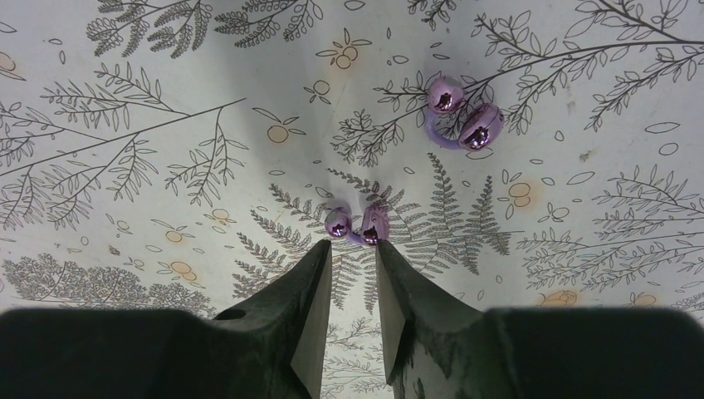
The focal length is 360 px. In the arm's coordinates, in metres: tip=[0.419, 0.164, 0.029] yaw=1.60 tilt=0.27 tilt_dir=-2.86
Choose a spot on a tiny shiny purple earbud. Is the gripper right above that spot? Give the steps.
Tiny shiny purple earbud: at (335, 224)
Spot straight below the gripper: (357, 213)
Gap right in the image ≈ -0.010 m
Gap up in the image ≈ -0.003 m
Image right, in the arm's axes = (cos(yaw), sin(yaw)) = (cos(1.60), sin(1.60)) = (-0.029, 1.000)
Image up, in the arm's axes = (-sin(yaw), cos(yaw)) = (-1.000, -0.029)
Move = gap right × image right + gap up × image up = -0.010 × (-0.029, 1.000) + (-0.003) × (-1.000, -0.029) = (0.003, -0.010) m
New position = tip + move = (0.419, 0.164) + (0.003, -0.010) = (0.422, 0.154) m
Distance to move = √(0.003² + (-0.010)²) = 0.010 m
Lined up (within 0.02 m)? 0.010 < 0.02, so yes
